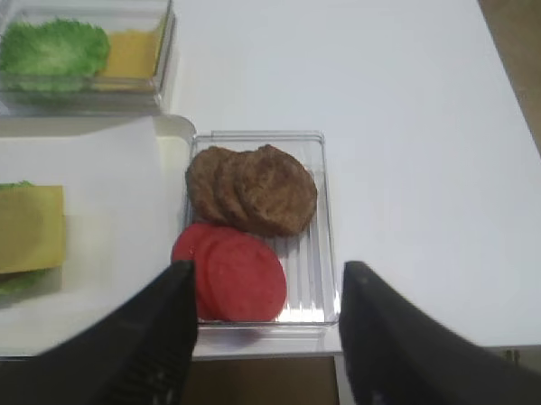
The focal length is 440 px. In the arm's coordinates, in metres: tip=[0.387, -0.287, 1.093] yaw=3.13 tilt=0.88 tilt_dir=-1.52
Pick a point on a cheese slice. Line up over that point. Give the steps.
Cheese slice: pixel (22, 221)
Going straight down, the gripper lands at: (288, 393)
Error right in the image ≈ -0.236 m
Error up in the image ≈ 0.138 m
Image right, in the arm's axes = (cos(yaw), sin(yaw)) = (cos(3.13), sin(3.13)) = (-1.000, 0.012)
Image up, in the arm's axes = (-sin(yaw), cos(yaw)) = (-0.012, -1.000)
Move = error right × image right + error up × image up = -0.236 × (-1.000, 0.012) + 0.138 × (-0.012, -1.000) = (0.234, -0.141) m
Goal = tip + move = (0.387, -0.287) + (0.234, -0.141) = (0.621, -0.428) m
Distance to move = √(0.234² + (-0.141)²) = 0.273 m
Lined up before moving (within 0.02 m)? 0.273 ≥ 0.02, so no
